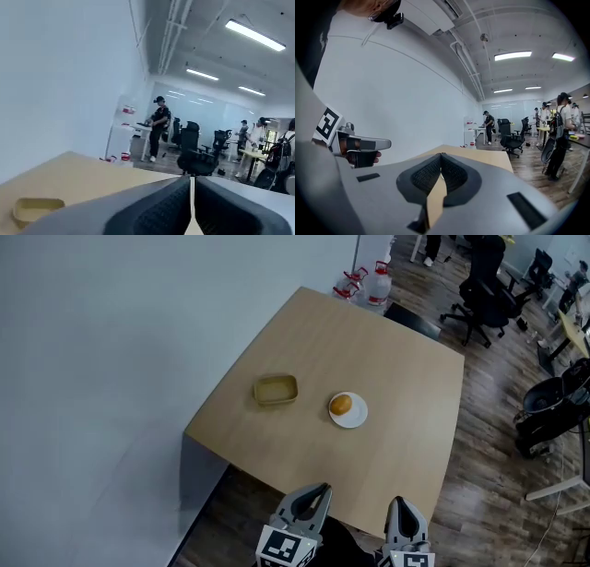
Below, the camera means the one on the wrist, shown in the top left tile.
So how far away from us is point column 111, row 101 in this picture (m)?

1.82 m

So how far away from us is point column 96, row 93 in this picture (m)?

1.33 m

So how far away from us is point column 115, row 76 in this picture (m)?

1.69 m

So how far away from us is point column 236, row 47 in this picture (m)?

3.50 m

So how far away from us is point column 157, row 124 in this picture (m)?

3.64 m

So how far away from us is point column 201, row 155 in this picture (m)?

2.53 m

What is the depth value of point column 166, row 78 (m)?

4.71 m

